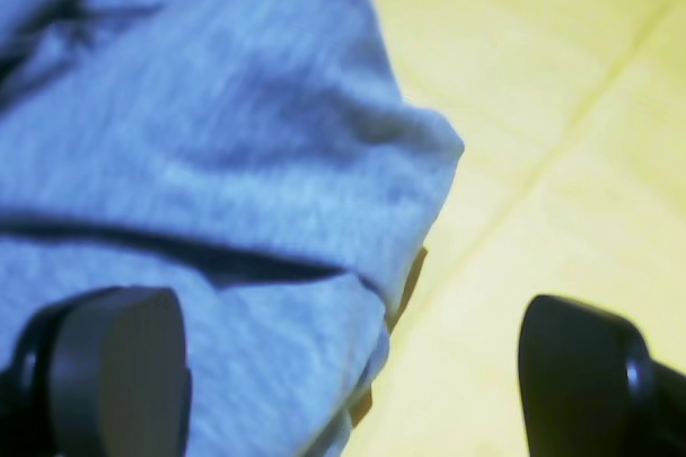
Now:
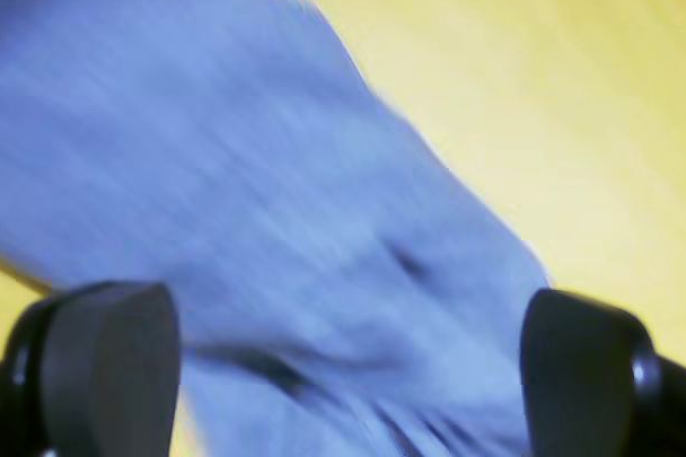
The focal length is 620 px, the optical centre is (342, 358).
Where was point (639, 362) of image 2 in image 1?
on the gripper
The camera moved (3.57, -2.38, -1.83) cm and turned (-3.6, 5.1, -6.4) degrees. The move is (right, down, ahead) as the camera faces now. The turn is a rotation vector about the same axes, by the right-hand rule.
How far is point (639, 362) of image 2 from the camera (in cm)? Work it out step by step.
Match in image 1: it moves with the camera, so can't triangulate
Estimated depth: about 7.5 cm
